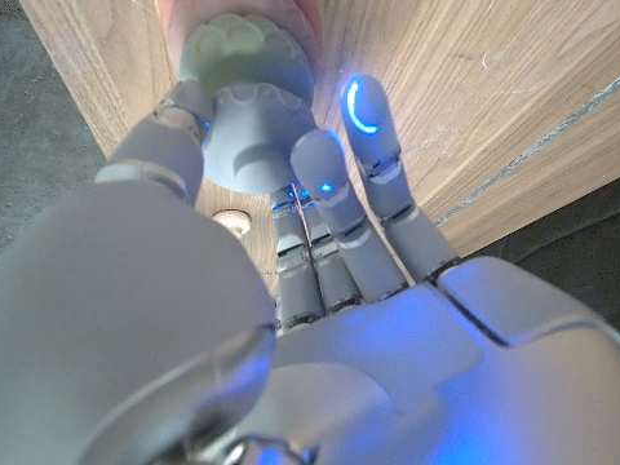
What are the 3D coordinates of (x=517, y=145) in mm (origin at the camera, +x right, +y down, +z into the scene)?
(250, -97, 327)

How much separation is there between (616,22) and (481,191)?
241mm

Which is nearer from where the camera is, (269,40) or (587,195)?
(269,40)

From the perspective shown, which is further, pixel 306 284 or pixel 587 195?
pixel 587 195

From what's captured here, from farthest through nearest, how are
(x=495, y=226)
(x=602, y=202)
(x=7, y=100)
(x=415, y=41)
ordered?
1. (x=7, y=100)
2. (x=495, y=226)
3. (x=602, y=202)
4. (x=415, y=41)

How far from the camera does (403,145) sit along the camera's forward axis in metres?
0.307

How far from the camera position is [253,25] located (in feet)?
0.412

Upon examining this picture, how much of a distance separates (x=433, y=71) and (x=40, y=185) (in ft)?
4.196

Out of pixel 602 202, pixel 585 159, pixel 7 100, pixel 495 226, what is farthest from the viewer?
pixel 7 100

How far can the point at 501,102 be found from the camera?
264 millimetres

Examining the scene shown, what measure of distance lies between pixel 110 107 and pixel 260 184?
0.176 m

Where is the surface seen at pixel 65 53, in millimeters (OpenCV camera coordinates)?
(-151, -102, 199)

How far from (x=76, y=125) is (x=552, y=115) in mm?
1291

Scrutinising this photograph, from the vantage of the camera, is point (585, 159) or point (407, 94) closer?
point (407, 94)

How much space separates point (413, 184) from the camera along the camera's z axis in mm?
382

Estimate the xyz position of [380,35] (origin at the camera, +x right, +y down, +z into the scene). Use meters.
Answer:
(0.050, -0.126, 0.200)

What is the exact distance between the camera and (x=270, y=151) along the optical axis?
13.1cm

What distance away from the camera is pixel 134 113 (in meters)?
0.243

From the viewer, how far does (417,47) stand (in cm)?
20.9

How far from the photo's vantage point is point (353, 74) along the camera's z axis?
0.740ft

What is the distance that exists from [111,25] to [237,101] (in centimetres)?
12.6

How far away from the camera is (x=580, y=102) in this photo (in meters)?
0.272

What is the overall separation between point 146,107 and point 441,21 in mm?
224
